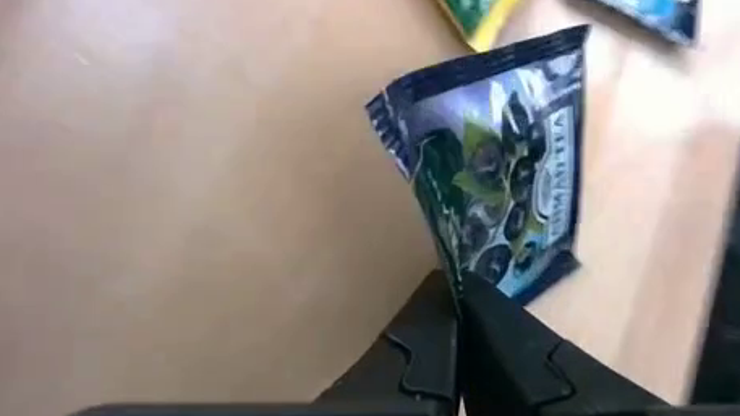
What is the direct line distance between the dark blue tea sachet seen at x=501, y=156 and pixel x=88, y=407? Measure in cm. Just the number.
8.2

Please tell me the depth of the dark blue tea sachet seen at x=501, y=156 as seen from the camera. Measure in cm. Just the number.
10.4

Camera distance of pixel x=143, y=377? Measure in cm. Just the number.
8.2

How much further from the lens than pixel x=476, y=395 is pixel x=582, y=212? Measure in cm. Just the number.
5.9

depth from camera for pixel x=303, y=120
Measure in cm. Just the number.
9.5

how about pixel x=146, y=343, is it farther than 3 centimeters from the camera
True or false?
true

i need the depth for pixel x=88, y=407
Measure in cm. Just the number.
7.9

